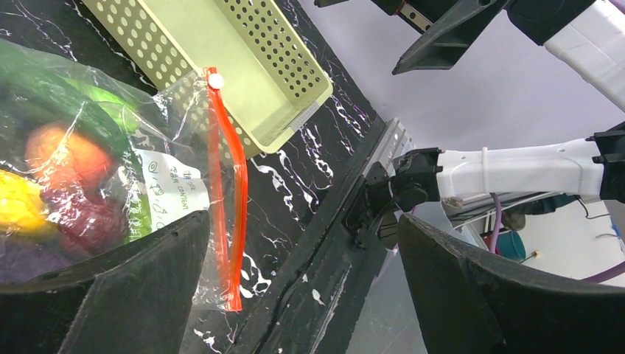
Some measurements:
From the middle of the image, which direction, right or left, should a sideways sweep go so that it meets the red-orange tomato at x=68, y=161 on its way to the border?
Left.
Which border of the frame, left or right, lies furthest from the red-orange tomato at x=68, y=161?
Right.
